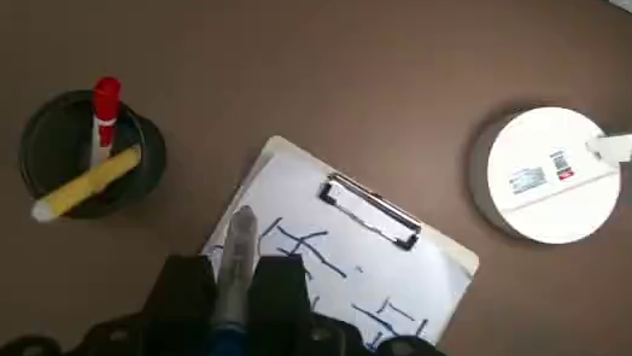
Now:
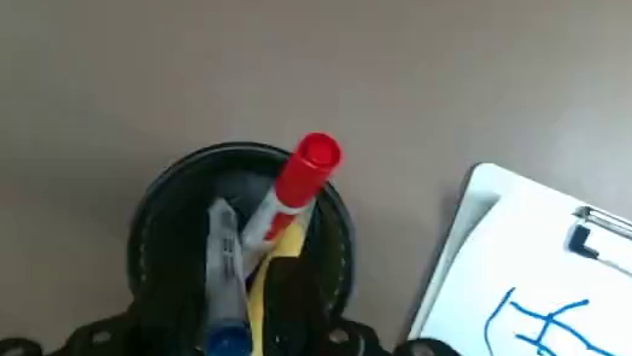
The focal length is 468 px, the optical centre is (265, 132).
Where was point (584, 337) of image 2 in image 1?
[321, 255]
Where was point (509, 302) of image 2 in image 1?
[276, 226]
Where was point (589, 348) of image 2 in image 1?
[323, 262]
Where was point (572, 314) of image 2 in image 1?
[316, 239]
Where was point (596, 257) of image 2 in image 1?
[334, 203]
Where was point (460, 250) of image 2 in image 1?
[248, 188]
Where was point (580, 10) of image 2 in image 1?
[354, 46]
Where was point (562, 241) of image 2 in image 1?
[315, 192]
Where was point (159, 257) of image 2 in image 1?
[37, 148]
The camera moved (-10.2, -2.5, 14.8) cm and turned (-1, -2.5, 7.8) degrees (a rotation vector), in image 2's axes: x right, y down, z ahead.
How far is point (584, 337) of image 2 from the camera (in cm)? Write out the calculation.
Same point in image 1: (321, 255)
Lens distortion: small
With the camera's turn undone = (321, 255) rotated by (1, 2.5, -7.8) degrees = (357, 237)
Shift in x = 357 − 584 = -227 px
Pixels from centre = 357 − 265 = 92 px
Depth = (focal length × move right − pixels from centre × move ahead) / shift = (468 × (-10.2) − 92 × 14.8) / (-227) = (-4773.6 − 1361.6) / (-227) = -6135.2 / (-227) = 27.0 cm
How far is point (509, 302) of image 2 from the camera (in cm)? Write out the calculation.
Same point in image 1: (276, 226)
Lens distortion: small
With the camera's turn undone = (276, 226) rotated by (1, 2.5, -7.8) degrees = (308, 214)
Shift in x = 308 − 509 = -201 px
Pixels from centre = 308 − 265 = 43 px
Depth = (focal length × move right − pixels from centre × move ahead) / shift = (468 × (-10.2) − 43 × 14.8) / (-201) = (-4773.6 − 636.4) / (-201) = -5410 / (-201) = 26.9 cm
